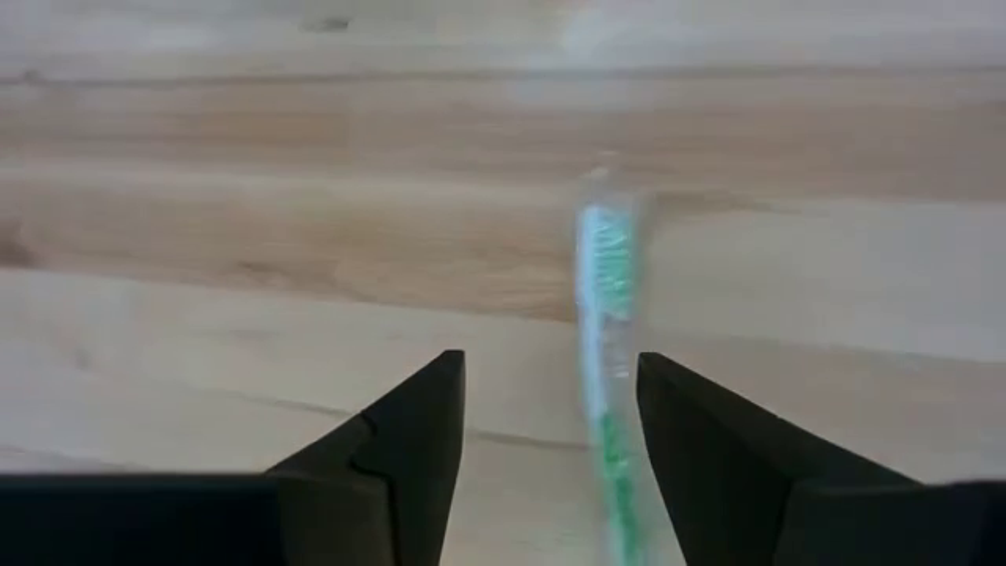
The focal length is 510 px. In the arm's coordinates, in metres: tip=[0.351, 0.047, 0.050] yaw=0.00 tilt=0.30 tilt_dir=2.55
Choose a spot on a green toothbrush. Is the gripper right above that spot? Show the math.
Green toothbrush: at (605, 354)
Where the gripper would land: (581, 306)
Gap right in the image ≈ 0.008 m
Gap up in the image ≈ -0.017 m
Image right, in the arm's axes = (cos(yaw), sin(yaw)) = (cos(0.00), sin(0.00)) = (1.000, 0.000)
Image up, in the arm's axes = (-sin(yaw), cos(yaw)) = (0.000, 1.000)
Move = gap right * image right + gap up * image up = 0.008 * (1.000, 0.000) + (-0.017) * (0.000, 1.000) = (0.008, -0.017) m
Target = tip + move = (0.351, 0.047) + (0.008, -0.017) = (0.359, 0.030) m
Distance to move = sqrt(0.008^2 + (-0.017)^2) = 0.019 m
Lined up (within 0.02 m)? 0.019 < 0.02, so yes
